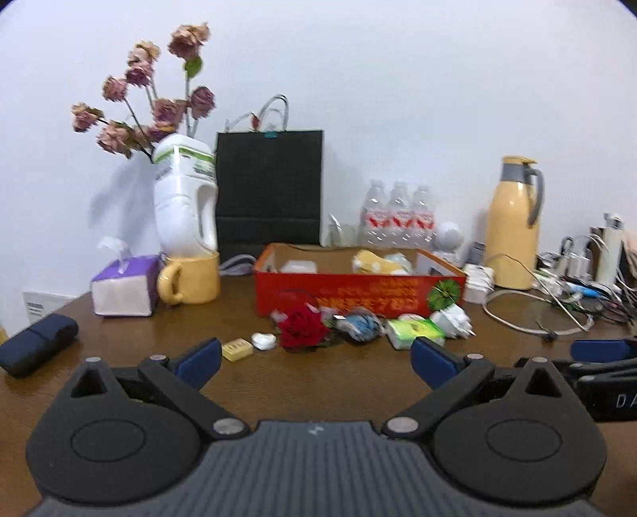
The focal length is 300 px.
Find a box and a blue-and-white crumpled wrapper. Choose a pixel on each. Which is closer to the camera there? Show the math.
Box: pixel (358, 294), depth: about 41.8 cm
Blue-and-white crumpled wrapper: pixel (360, 323), depth: about 35.8 cm
Comparison: 35.8 < 41.8
Closer: blue-and-white crumpled wrapper
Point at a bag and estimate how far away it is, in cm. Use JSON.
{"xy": [269, 186], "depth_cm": 63.2}
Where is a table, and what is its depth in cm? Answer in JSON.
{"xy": [119, 358], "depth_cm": 27.9}
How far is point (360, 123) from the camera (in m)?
0.700
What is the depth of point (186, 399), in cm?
6.8
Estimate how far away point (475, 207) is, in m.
0.756
